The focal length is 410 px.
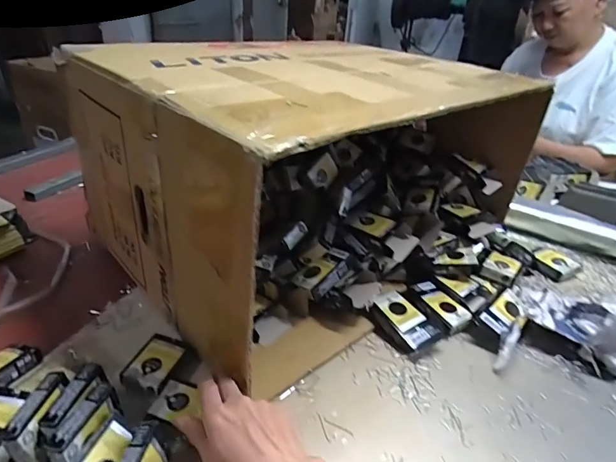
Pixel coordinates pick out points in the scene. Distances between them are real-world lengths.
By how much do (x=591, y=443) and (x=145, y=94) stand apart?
23.25 inches

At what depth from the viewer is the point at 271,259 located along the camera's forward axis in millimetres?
562

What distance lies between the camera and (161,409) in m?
0.42

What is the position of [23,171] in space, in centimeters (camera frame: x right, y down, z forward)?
(-63.7, -13.4, 87.2)

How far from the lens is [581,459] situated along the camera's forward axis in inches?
17.20

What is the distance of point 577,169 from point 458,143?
18.65 inches

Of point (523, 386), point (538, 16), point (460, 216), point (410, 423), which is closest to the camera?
point (410, 423)

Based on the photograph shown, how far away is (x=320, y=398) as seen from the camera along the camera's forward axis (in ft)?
1.55

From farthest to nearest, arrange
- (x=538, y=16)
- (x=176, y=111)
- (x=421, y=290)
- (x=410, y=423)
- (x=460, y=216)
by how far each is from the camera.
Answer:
1. (x=538, y=16)
2. (x=460, y=216)
3. (x=421, y=290)
4. (x=410, y=423)
5. (x=176, y=111)

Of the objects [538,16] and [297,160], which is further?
[538,16]

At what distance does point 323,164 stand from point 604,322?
45.7 centimetres

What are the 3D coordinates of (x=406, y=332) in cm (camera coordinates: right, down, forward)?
(13.1, 13.6, 55.0)

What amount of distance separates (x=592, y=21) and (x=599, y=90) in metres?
0.18

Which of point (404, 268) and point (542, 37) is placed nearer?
point (404, 268)

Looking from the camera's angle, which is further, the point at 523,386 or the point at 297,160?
the point at 297,160

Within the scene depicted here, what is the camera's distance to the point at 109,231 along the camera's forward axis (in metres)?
0.63

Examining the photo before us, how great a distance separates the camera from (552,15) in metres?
1.12

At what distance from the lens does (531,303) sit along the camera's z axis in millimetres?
623

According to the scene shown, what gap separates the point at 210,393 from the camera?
375 millimetres

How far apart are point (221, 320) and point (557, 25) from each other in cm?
125.6

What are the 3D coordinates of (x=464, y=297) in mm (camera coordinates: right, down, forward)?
(225, 96, 601)

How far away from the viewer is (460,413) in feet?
1.54

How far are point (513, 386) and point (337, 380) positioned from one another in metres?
0.21
